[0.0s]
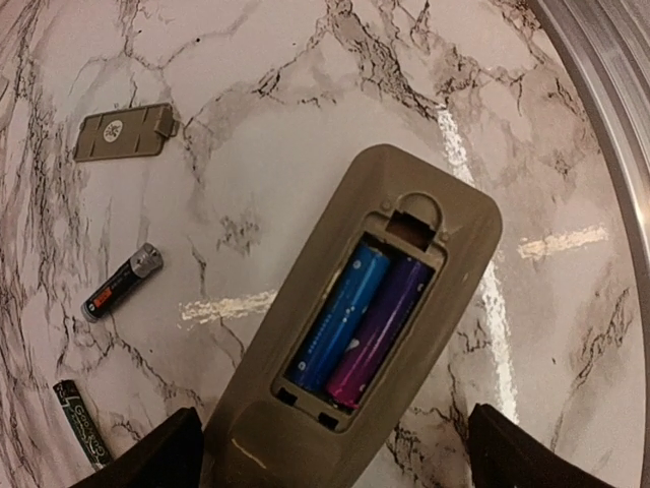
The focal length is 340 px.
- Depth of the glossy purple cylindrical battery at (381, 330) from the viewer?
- The glossy purple cylindrical battery at (381, 330) sits about 8.7 cm away.
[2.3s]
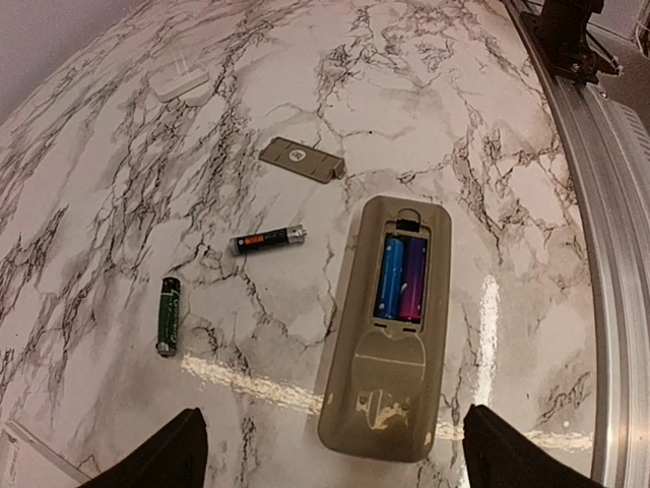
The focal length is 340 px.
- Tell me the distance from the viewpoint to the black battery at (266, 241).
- It's about 18.4 cm away.
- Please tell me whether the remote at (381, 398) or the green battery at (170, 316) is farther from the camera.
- The green battery is deeper.
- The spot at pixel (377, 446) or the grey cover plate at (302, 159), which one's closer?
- The spot at pixel (377, 446) is the nearer one.
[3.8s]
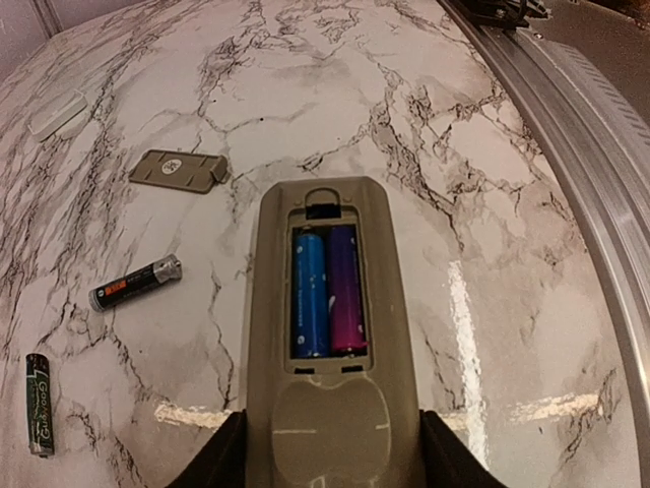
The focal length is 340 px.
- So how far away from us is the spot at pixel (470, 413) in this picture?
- I'd estimate 9.7 cm.
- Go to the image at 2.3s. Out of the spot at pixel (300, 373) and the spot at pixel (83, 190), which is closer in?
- The spot at pixel (300, 373), I think.
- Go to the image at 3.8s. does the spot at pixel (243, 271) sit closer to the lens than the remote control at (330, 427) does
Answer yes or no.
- no
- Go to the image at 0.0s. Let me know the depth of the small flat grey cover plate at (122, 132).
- 12.7 cm, roughly.
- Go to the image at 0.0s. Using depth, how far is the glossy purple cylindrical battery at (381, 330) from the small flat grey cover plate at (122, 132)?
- It comes to 13.4 cm.
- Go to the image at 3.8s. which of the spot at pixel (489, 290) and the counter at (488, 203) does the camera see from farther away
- Farther: the counter at (488, 203)
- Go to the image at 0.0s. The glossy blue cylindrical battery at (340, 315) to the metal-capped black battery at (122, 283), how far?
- Roughly 8.2 cm.
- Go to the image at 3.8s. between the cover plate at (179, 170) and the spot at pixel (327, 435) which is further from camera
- The cover plate at (179, 170), I'd say.
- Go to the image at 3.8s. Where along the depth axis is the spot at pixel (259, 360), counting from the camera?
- Depth: 9.3 cm.
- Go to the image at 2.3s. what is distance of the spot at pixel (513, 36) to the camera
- 34.8 cm or so.
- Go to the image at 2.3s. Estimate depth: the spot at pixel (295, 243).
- Its depth is about 19.3 cm.
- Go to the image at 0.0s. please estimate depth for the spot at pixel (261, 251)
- 11.5 cm, roughly.
